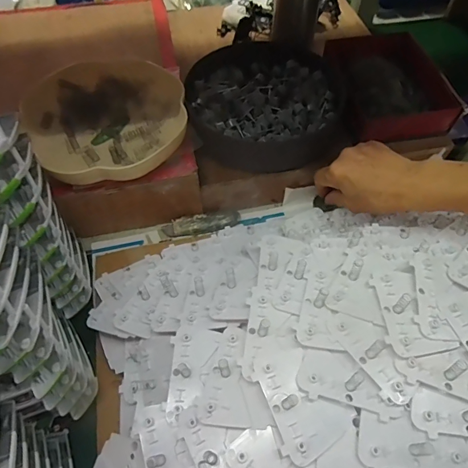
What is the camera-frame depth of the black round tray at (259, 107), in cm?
53.0
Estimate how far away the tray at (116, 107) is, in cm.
46.4
